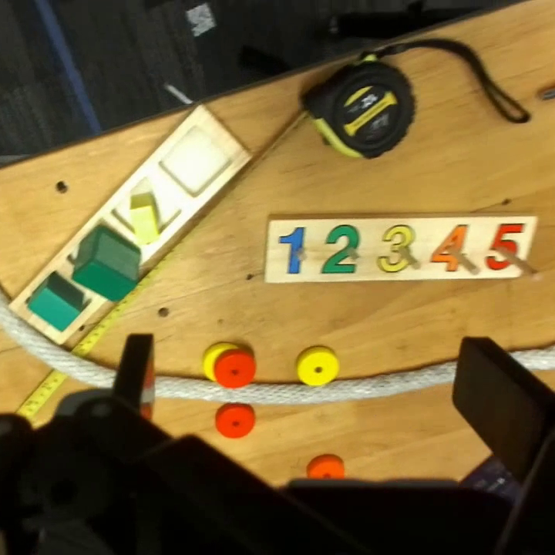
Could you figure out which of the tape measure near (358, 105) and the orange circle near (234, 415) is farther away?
orange circle

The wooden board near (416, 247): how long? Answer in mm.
219

